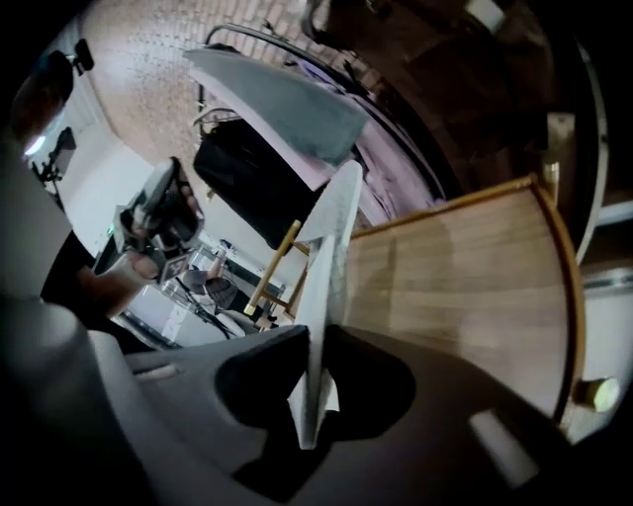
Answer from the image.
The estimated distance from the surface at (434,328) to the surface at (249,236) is 1759 mm.
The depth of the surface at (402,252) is 250 mm.
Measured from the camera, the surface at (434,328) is 146 mm away.
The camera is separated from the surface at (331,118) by 197 mm.
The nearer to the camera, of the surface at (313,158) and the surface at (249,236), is the surface at (313,158).
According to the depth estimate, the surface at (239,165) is 519 mm from the camera.
